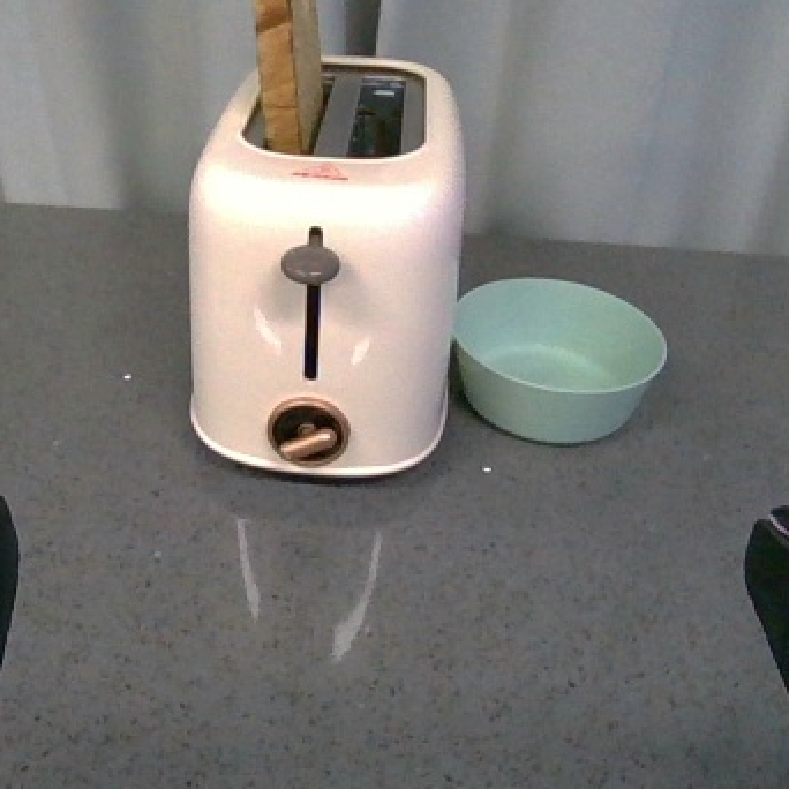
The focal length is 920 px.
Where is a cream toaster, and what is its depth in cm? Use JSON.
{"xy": [326, 252], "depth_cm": 36.9}
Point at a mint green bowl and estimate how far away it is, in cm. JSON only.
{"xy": [557, 356], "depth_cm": 57.0}
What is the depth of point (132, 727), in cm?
34.9
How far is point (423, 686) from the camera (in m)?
0.368
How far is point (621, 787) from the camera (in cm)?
33.1
